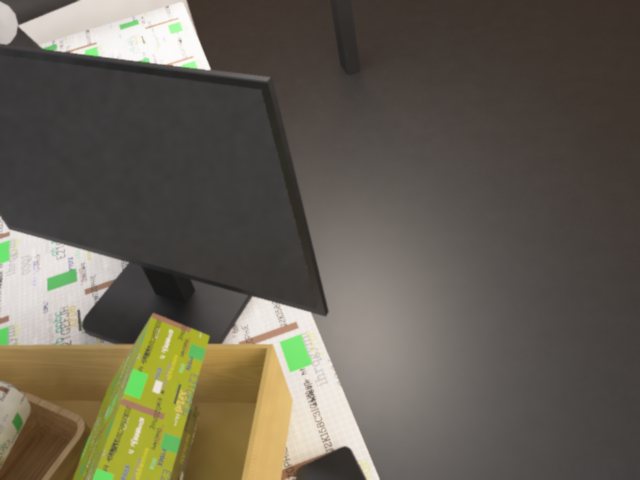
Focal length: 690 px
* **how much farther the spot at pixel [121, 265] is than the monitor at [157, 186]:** 29.1 cm
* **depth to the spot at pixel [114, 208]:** 86.8 cm
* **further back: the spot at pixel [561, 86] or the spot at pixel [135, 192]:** the spot at pixel [561, 86]
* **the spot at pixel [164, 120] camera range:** 70.1 cm
